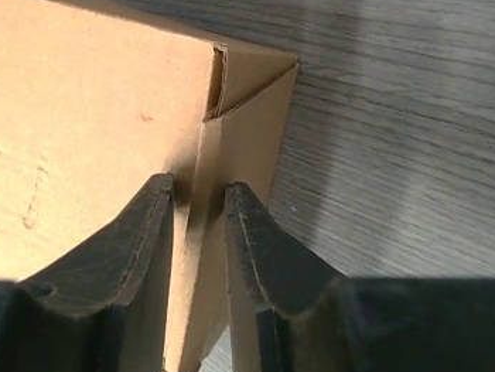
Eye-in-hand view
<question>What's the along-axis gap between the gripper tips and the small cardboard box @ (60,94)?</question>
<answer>about 2.7 cm</answer>
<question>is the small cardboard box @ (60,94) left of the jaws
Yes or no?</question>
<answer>yes</answer>
